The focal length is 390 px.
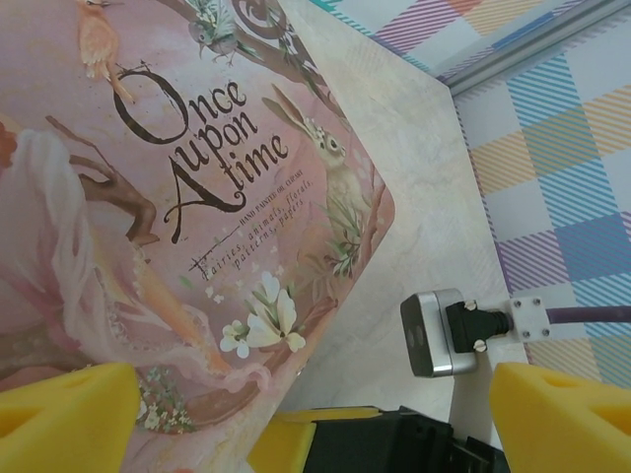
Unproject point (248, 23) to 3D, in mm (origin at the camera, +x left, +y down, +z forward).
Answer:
(29, -101, 180)

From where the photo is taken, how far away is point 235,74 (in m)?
0.17

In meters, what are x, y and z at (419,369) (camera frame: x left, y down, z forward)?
(-0.055, 0.066, 0.194)

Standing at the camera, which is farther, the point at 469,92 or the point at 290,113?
the point at 469,92

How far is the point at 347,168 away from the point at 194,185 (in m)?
0.09

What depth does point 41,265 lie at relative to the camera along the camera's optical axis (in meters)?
0.10

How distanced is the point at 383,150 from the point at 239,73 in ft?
0.94

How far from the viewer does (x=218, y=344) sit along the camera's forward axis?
0.421 feet

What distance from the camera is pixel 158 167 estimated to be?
0.13 m

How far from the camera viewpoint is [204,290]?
0.13 meters

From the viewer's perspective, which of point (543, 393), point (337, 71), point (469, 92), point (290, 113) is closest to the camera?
point (543, 393)

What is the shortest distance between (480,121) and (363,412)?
0.65 meters

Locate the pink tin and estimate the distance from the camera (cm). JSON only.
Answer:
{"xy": [197, 197], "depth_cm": 13.7}

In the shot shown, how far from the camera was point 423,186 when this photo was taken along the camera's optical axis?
1.583 feet

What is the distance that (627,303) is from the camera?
56.5 cm

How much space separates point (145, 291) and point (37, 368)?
0.109 ft

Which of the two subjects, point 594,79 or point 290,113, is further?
point 594,79

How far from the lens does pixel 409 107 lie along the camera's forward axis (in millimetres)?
515
